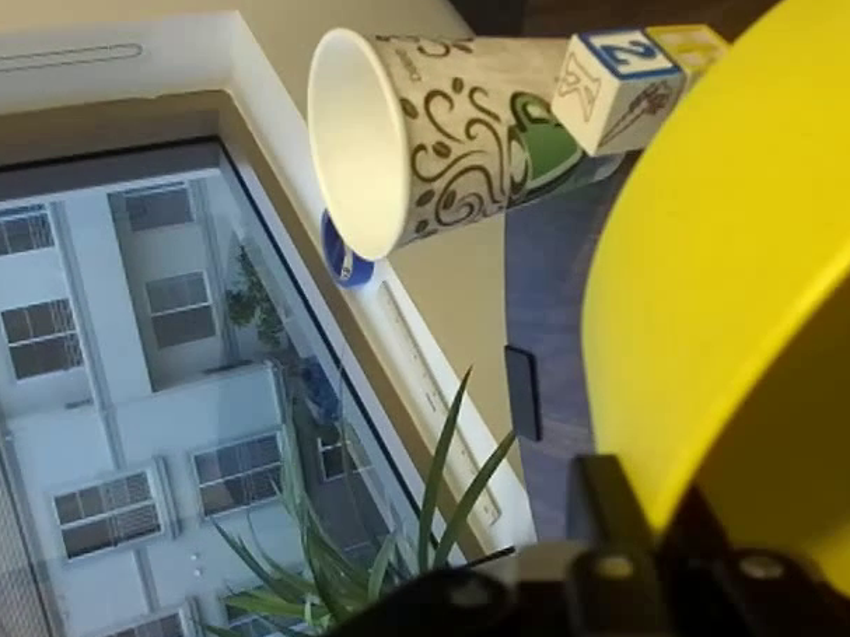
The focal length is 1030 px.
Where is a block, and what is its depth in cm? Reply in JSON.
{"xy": [621, 81], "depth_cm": 33.5}
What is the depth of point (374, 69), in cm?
36.9
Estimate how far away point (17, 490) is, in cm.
122.3
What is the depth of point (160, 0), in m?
1.297
